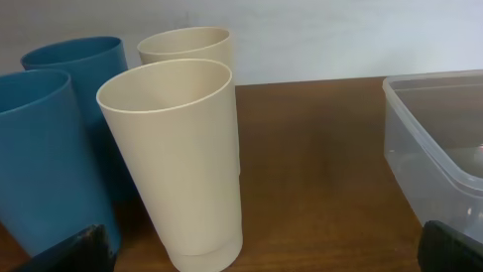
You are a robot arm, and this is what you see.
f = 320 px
sideways alignment to the blue cup at (22,155) ... left 6.4 inches
